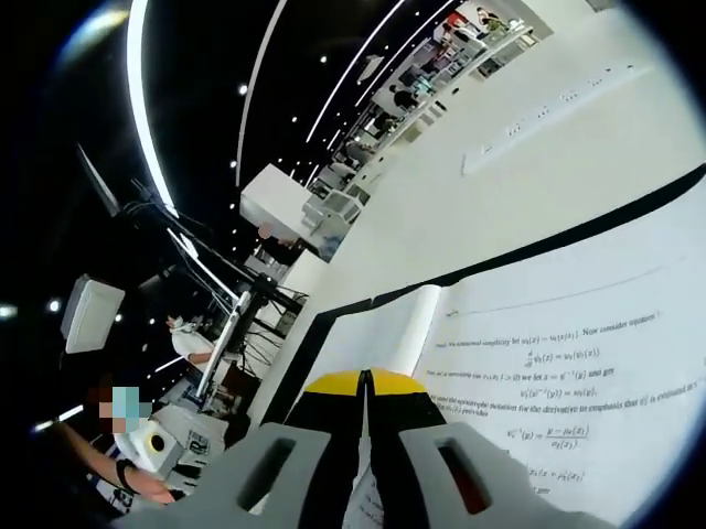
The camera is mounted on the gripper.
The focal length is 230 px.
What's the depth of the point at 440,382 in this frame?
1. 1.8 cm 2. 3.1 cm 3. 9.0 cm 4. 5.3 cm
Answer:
3. 9.0 cm
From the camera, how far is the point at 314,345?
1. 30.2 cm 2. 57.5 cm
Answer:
1. 30.2 cm
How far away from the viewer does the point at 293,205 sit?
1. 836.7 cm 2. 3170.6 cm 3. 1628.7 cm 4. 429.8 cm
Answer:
4. 429.8 cm
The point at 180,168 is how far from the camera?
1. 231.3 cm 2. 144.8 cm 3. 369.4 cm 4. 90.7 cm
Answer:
1. 231.3 cm
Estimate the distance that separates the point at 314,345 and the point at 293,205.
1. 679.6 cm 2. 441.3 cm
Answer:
2. 441.3 cm
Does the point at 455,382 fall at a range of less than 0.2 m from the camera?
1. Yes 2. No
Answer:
1. Yes
